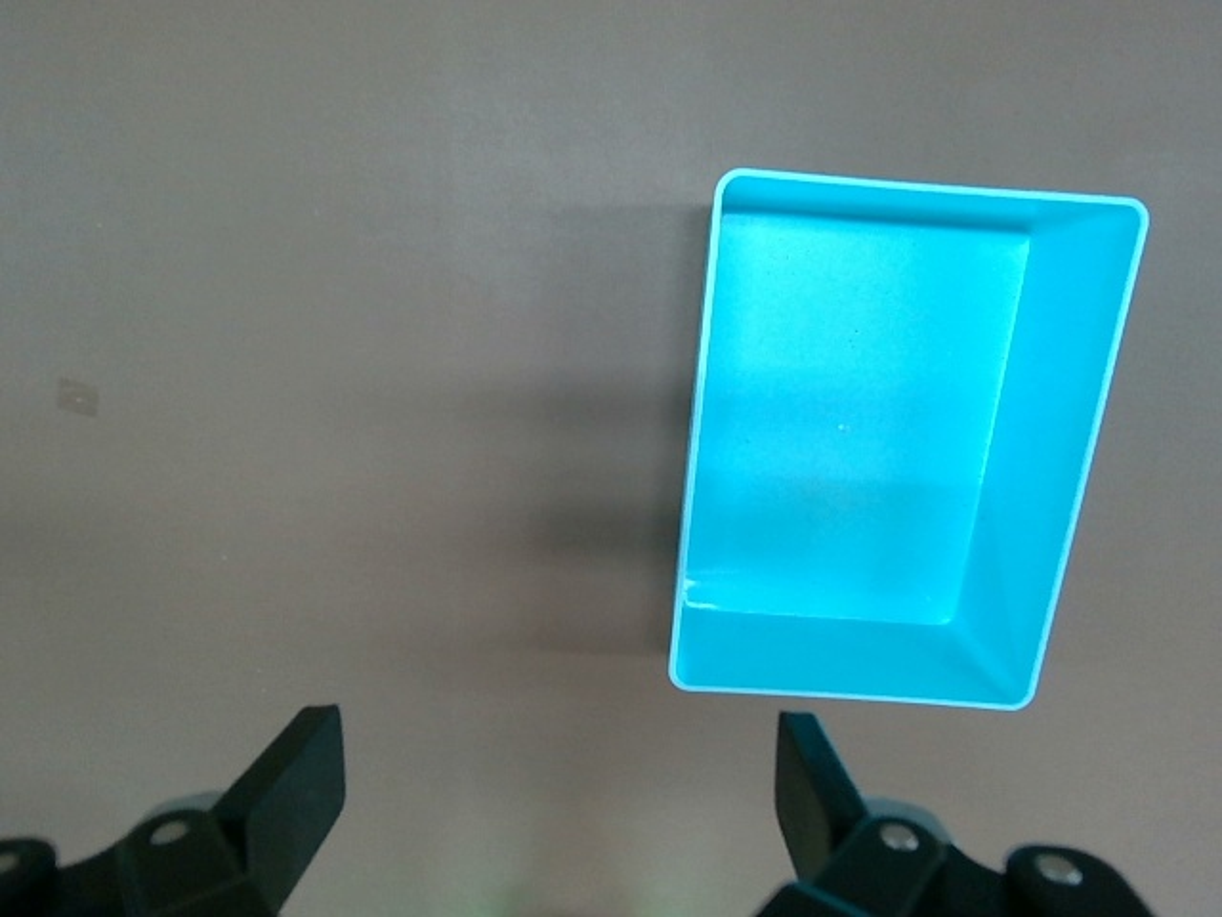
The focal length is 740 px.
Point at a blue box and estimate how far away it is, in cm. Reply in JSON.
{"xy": [909, 342], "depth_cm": 52.6}
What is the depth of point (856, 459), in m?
0.547
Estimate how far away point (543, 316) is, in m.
0.524
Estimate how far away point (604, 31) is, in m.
0.479
